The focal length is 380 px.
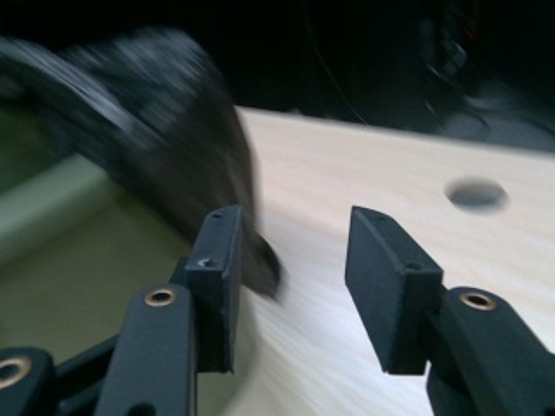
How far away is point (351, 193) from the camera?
41.3 centimetres

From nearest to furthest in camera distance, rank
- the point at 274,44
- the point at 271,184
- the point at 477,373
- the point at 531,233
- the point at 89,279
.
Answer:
the point at 477,373, the point at 89,279, the point at 531,233, the point at 271,184, the point at 274,44

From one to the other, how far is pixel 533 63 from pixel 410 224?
5.217 feet

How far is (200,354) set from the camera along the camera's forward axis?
0.076 metres

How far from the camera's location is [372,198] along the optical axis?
0.397 m

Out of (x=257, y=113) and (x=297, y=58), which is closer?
(x=257, y=113)

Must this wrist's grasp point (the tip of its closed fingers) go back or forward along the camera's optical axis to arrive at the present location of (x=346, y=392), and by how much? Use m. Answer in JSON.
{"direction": "forward", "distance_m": 0.131}

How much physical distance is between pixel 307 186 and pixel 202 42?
111.2cm

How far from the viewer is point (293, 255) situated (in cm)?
35.4

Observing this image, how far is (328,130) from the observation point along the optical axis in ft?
1.784

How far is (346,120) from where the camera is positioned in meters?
1.760

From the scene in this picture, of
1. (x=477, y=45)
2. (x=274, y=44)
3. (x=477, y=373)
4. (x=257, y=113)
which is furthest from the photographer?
(x=477, y=45)

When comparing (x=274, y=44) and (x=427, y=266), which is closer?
(x=427, y=266)

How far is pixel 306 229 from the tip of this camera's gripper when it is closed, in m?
0.270

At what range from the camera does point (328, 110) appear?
1.753 meters

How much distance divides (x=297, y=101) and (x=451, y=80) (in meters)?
0.704

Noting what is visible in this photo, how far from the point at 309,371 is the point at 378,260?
0.667 ft

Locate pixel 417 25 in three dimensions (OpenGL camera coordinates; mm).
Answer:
(516, 679, -1419)

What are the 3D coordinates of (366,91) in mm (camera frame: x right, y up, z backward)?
(381, 503, -1639)

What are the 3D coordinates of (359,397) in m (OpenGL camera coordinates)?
(0.052, -0.120, -0.240)

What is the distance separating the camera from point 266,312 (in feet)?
1.015

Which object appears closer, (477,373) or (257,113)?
(477,373)

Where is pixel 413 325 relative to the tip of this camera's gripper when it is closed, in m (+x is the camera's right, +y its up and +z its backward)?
(0.024, -0.017, 0.037)

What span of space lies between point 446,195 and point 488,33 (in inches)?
70.24

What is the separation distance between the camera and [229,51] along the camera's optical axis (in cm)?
143.0

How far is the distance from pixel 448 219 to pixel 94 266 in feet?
0.986

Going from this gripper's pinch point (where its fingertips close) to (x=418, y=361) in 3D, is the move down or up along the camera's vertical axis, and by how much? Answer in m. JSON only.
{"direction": "down", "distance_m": 0.025}
